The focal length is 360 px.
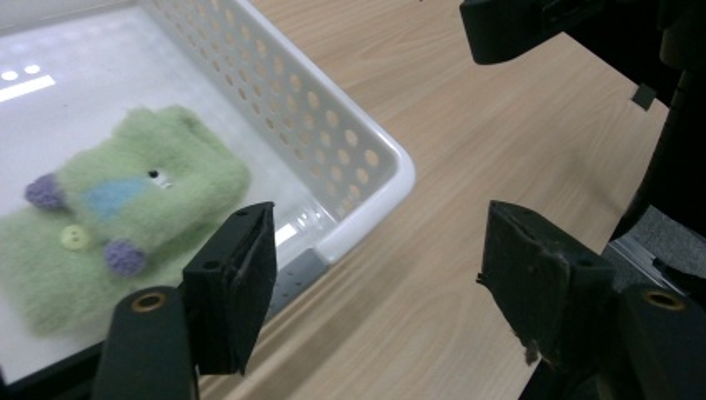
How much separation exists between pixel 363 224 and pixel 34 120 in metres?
0.22

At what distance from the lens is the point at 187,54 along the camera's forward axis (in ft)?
0.89

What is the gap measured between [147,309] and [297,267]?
6.7cm

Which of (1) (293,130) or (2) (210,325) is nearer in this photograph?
(2) (210,325)

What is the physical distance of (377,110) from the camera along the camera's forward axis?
297 mm

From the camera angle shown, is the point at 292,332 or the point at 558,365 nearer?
the point at 558,365

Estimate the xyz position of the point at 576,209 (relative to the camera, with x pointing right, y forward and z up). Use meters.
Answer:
(0.184, 0.296, -0.007)

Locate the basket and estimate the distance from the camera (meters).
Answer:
(392, 157), 0.168 meters

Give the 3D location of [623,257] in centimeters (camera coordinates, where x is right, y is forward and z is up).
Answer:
(83.9, 111.3, -17.7)

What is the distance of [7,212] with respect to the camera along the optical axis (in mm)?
190

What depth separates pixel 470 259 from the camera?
247 mm

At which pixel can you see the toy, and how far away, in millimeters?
(125, 225), 155 millimeters

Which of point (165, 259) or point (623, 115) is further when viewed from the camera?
point (623, 115)

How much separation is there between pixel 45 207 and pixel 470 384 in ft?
0.76

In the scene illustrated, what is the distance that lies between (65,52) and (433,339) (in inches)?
12.27

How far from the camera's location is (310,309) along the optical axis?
204 mm

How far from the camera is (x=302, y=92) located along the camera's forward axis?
19.4 cm

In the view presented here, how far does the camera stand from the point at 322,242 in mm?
136

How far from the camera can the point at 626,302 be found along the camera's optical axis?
62 mm
